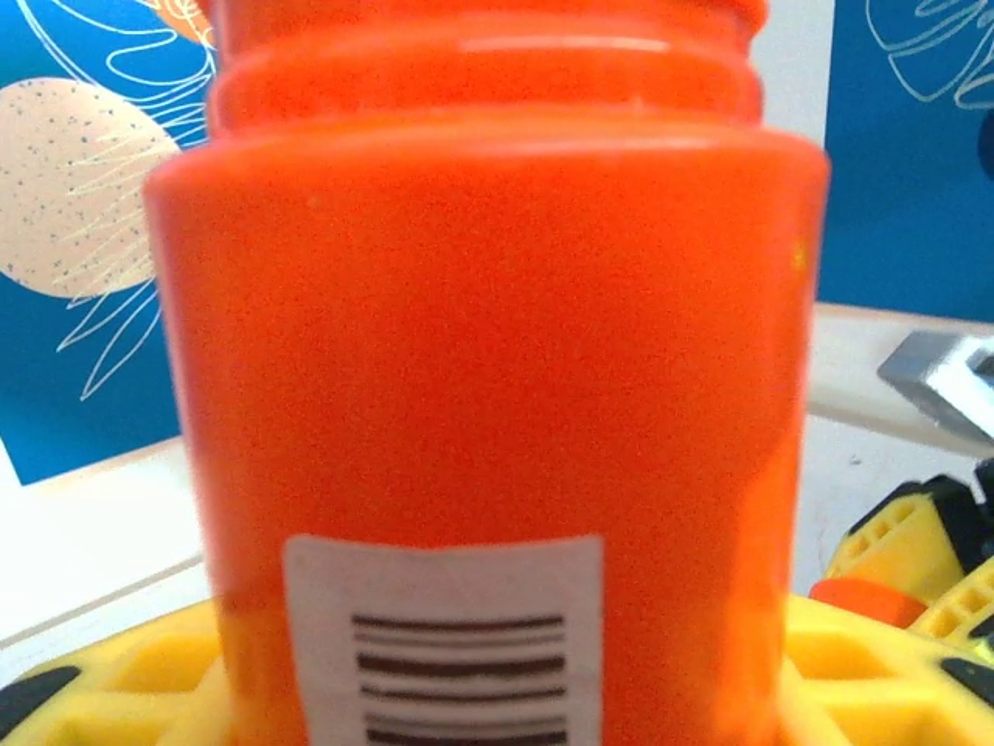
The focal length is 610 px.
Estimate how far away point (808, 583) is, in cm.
48.6
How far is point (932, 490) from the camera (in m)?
0.251
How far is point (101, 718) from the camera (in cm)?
5.6
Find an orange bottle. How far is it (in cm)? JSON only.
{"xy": [490, 358], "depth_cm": 4.3}
